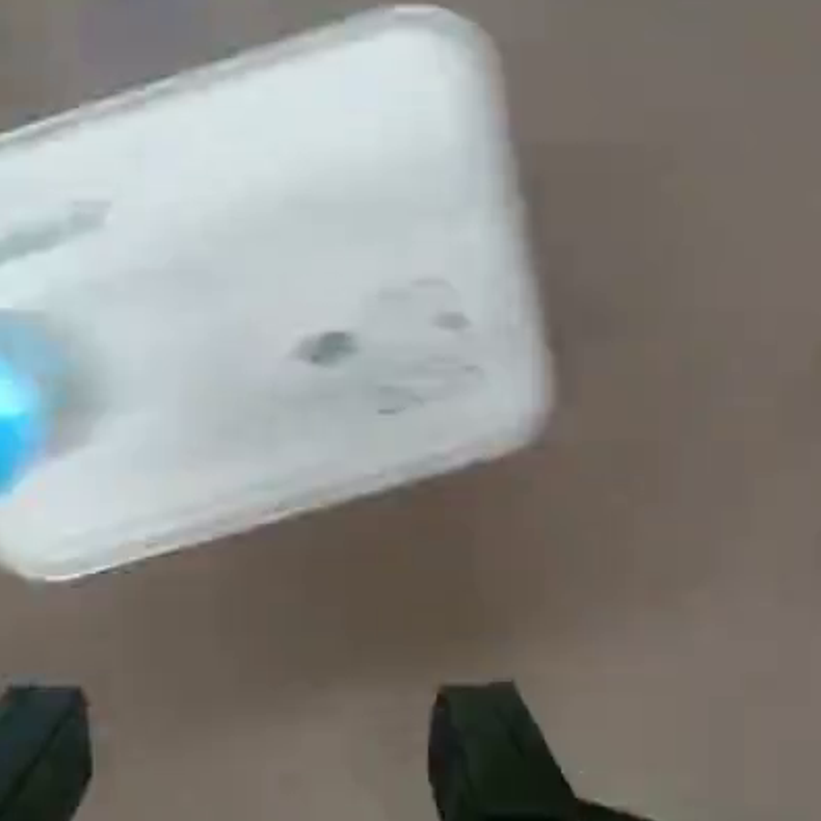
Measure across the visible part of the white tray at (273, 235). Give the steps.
True size ≈ 22.5 cm
Edge pixels: (142, 88), (284, 518)
Apparent size = √((284 − 142)² + (518 − 88)²) = 453 px
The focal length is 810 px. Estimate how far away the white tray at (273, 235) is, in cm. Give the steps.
Distance from the camera = focal length × true size / apparent size = 810 × 22.5 / 453 = 40.2 cm
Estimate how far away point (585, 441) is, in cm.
44.1
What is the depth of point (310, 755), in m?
0.513
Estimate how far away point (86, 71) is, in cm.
35.5
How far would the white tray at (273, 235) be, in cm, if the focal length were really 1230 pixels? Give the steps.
Distance from the camera = focal length × true size / apparent size = 1230 × 22.5 / 453 = 61.1 cm
